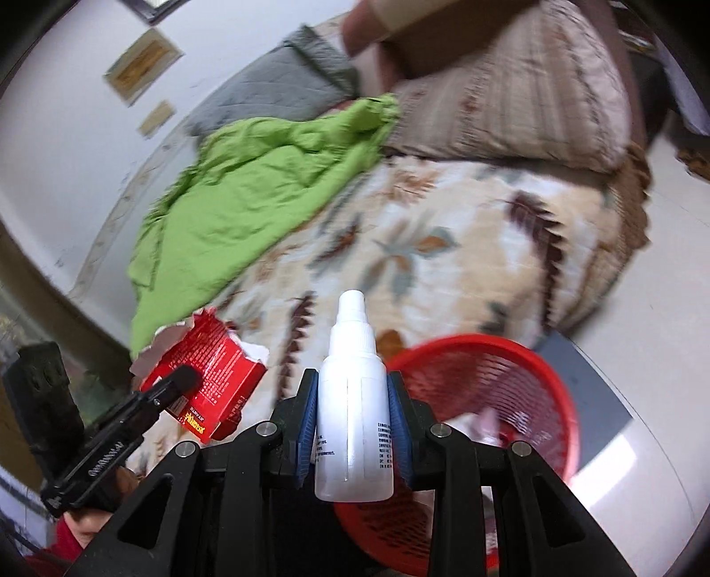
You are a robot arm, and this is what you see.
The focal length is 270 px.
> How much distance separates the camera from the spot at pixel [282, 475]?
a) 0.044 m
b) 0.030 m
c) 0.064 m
c
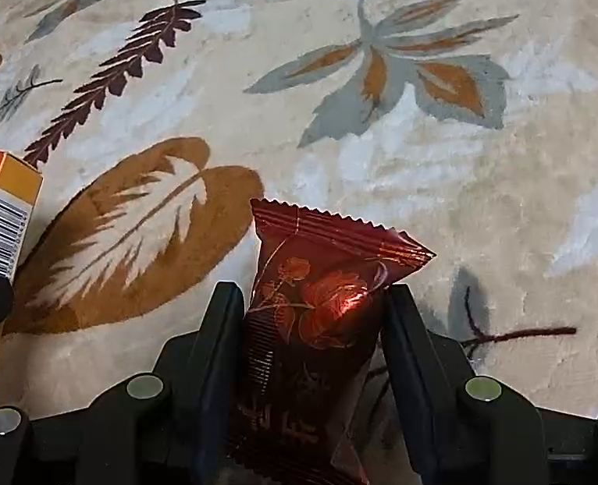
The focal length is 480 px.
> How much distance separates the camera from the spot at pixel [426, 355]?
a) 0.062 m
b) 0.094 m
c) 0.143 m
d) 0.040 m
b
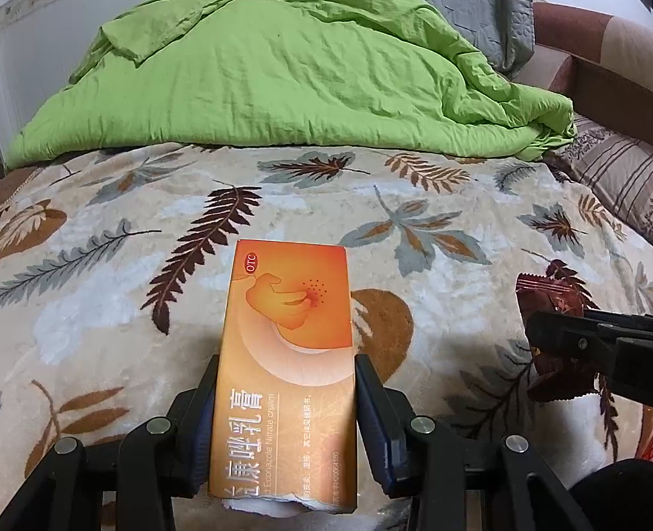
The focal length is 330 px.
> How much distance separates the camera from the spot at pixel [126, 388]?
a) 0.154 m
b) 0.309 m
a
